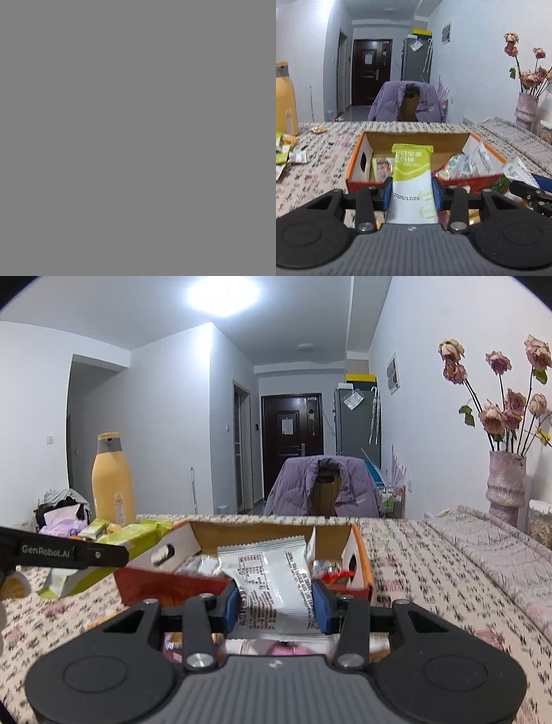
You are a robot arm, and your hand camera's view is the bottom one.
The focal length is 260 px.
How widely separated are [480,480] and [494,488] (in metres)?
0.377

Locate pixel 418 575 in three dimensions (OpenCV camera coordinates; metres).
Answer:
(0.238, 0.084, 0.381)

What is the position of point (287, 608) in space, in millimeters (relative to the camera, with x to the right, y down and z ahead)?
(5, 41, 121)

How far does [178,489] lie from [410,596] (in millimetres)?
3047

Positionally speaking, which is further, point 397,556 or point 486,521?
point 486,521

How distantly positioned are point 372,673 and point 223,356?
12.218ft

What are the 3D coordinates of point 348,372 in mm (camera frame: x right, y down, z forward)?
(1088, -2332, 3316)

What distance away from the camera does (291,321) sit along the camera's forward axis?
2.519 meters

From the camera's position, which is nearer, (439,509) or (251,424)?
(439,509)

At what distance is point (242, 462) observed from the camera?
13.159 ft

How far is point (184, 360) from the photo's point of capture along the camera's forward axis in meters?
2.539

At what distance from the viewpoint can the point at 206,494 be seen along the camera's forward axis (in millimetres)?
2942

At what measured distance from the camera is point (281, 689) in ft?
0.153

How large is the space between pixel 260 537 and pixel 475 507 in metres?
0.953

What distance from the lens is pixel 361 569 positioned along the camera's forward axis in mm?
284

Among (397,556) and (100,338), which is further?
(100,338)

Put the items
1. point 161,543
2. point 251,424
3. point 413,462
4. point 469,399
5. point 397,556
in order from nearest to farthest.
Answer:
point 161,543, point 397,556, point 469,399, point 413,462, point 251,424

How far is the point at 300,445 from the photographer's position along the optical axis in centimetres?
468.5

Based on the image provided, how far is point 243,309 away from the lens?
2155mm

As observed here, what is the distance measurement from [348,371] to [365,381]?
30.16 inches

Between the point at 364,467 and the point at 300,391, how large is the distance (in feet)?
12.609

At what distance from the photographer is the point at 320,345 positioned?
10.648ft

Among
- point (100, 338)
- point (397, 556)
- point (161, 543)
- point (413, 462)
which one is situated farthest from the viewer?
point (100, 338)
